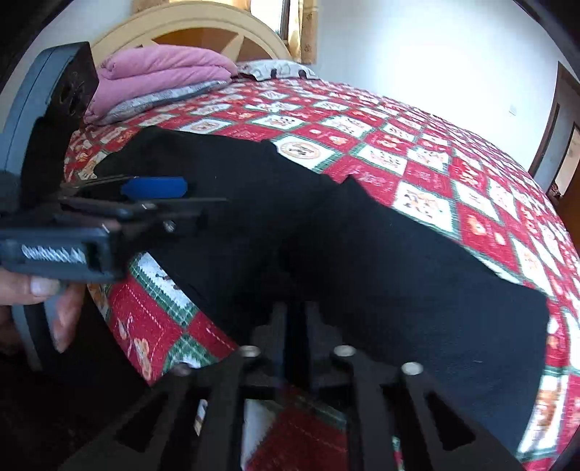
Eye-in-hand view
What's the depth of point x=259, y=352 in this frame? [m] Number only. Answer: 0.078
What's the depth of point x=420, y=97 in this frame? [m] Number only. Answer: 1.517
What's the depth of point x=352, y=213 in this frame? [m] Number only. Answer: 0.177
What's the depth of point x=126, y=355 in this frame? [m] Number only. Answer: 0.131
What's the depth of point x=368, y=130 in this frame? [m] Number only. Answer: 0.406
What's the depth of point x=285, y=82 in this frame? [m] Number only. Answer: 0.865
